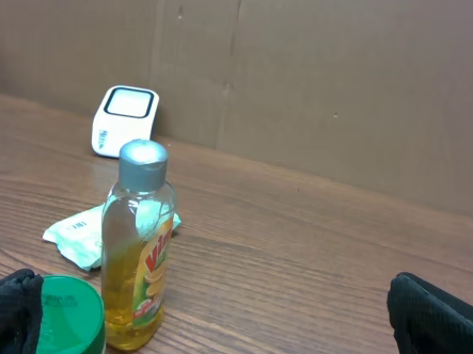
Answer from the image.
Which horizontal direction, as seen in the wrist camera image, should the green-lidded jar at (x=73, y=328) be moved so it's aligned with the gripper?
right
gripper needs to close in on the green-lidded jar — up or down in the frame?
down
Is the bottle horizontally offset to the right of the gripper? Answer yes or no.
no
